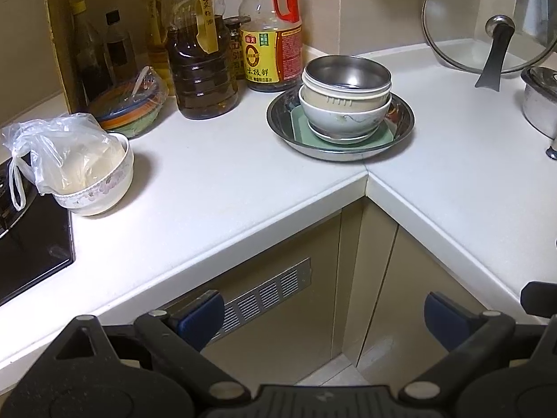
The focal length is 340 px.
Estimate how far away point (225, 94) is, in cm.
52.7
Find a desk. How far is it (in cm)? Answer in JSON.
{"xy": [445, 163], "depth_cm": 46.0}
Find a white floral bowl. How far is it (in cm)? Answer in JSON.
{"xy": [343, 120], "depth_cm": 40.4}
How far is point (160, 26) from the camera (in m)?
0.500
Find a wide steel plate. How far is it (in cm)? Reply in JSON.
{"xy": [404, 115], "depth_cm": 48.0}
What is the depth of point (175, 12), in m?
0.401
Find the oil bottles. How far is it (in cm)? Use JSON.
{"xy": [203, 50], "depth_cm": 45.1}
